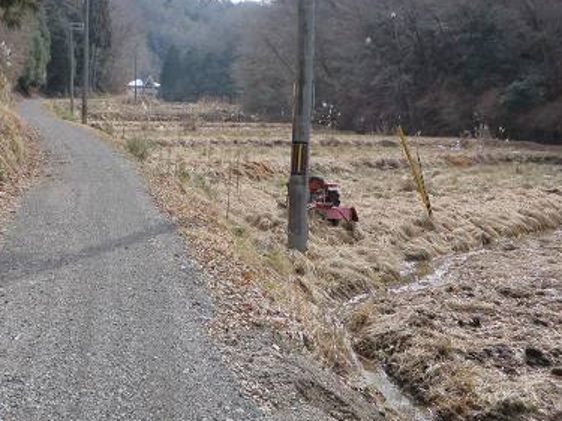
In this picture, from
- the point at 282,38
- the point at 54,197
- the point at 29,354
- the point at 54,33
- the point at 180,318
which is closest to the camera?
the point at 29,354

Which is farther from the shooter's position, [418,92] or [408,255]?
[418,92]

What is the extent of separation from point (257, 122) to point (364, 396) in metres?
43.8

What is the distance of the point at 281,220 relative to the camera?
13039 millimetres

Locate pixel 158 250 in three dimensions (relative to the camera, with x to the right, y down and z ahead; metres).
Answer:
(-1.53, 0.50, 8.30)

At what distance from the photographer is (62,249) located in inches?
311

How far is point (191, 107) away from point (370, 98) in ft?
70.9

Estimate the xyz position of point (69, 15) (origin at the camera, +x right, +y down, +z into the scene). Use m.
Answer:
(-21.60, -19.98, 66.42)

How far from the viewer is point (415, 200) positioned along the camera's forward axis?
17135mm

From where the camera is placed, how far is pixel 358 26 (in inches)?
1963

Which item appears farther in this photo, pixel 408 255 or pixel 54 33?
pixel 54 33

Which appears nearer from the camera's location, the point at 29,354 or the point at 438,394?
the point at 29,354

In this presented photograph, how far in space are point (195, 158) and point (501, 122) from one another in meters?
24.7

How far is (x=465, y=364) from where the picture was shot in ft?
25.5

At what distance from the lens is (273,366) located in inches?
210

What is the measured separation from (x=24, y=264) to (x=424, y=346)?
4.70 m

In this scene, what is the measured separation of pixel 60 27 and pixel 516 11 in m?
48.0

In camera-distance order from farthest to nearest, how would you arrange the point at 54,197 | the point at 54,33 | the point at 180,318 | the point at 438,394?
1. the point at 54,33
2. the point at 54,197
3. the point at 438,394
4. the point at 180,318

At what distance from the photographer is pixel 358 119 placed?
5022cm

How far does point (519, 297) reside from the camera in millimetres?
10550

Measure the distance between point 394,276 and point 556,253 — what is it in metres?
3.61

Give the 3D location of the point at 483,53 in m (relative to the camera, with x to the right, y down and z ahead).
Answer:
(12.12, -9.58, 42.55)

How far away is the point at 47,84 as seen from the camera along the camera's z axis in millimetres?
70213
